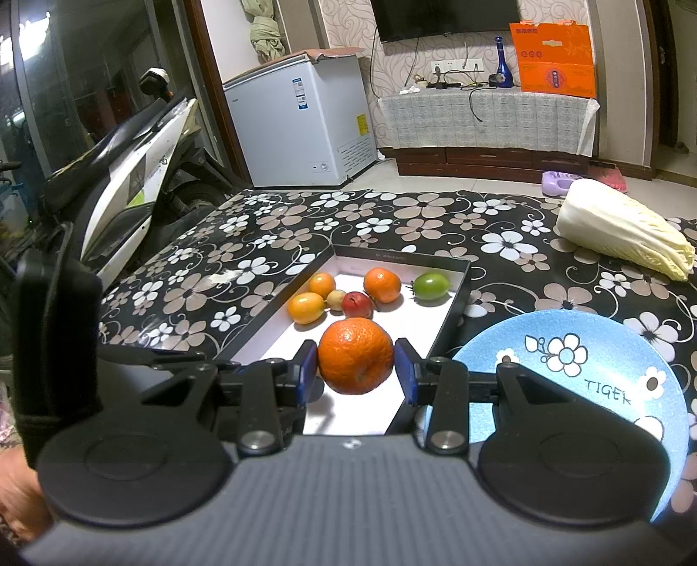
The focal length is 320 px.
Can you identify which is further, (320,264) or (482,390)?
(320,264)

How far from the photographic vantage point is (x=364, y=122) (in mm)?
2097

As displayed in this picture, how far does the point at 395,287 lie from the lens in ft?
1.074

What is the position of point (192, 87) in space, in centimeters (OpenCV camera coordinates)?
(-122.0, -136.5, 194.5)

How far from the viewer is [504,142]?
4.901ft

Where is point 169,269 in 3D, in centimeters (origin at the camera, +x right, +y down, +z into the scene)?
(-35.1, 0.2, 54.6)

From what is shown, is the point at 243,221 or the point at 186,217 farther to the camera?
the point at 186,217

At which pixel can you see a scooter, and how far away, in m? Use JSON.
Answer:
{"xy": [131, 153], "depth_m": 0.924}

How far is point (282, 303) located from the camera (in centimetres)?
33.8

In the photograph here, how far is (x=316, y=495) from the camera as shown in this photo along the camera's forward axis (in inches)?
1.64

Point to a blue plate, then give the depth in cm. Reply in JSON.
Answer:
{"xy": [580, 375], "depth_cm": 20.9}

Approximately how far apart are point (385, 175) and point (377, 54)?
35.17 inches

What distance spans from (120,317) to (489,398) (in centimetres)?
57.5

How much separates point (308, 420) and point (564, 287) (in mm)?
295

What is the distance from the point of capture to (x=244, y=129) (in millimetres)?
2065

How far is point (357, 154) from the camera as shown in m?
2.085

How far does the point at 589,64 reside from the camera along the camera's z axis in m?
0.980

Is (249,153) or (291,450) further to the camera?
(249,153)

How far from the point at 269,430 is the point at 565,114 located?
1756 mm
